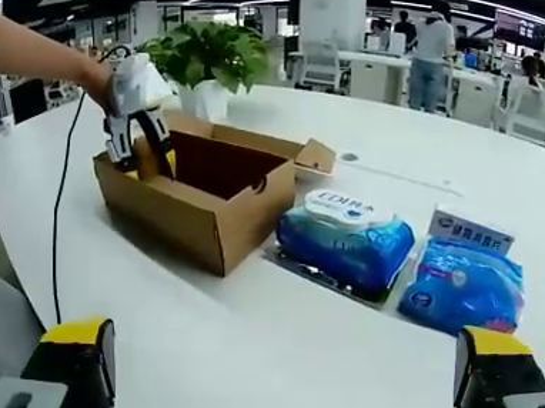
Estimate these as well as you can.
Prompt: From where this photo was taken, how far away is the spot at 485,260? Report lengths in centimeters. Roughly is fine. Leave out the unit.
Response: 25

Prompt: depth from camera for the spot at 511,345
Report lengths in centimeters. Roughly is fine. Leave out the unit.
Response: 7

Prompt: So is the spot at 494,348 further from the camera than 3.2 cm, would you say?
Response: Yes.

Prompt: depth from camera for the spot at 246,248
Report lengths in centimeters. Roughly is fine. Leave out the unit.
Response: 36

Prompt: Tell me the distance between the camera and the spot at 121,33. Report lengths in centimeters. Roughly is fine. Leave out the unit.
Response: 498

Prompt: Quick sanity check: the spot at 328,24 more than 880 cm out from the camera?
Response: No.

Prompt: Tell me the distance from the viewpoint to the spot at 361,143. Report lengths in centimeters. Roughly is fine. Leave out the unit.
Response: 69

